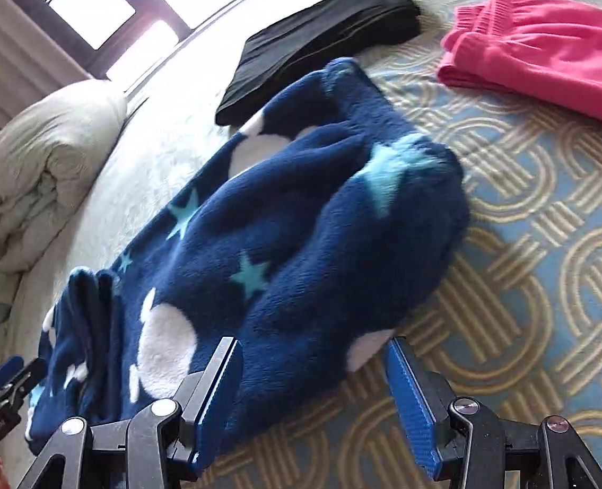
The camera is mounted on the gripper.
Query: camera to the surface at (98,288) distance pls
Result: It's roughly 26.2 centimeters from the lens.
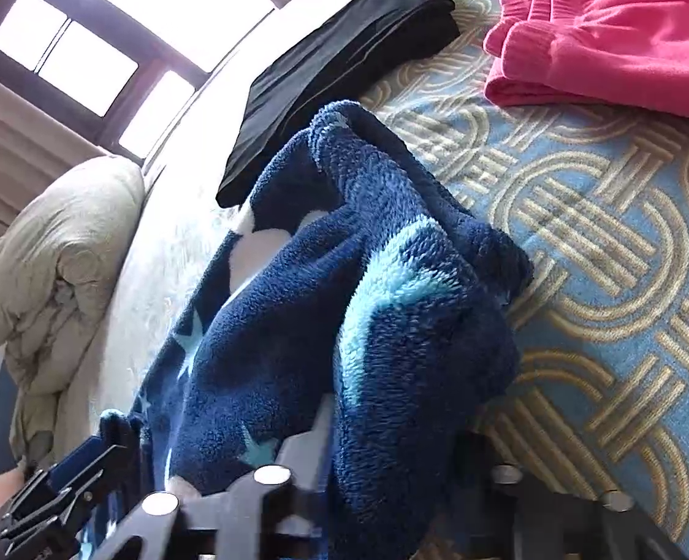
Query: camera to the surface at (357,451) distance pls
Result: It's roughly 7.7 centimeters from the lens.
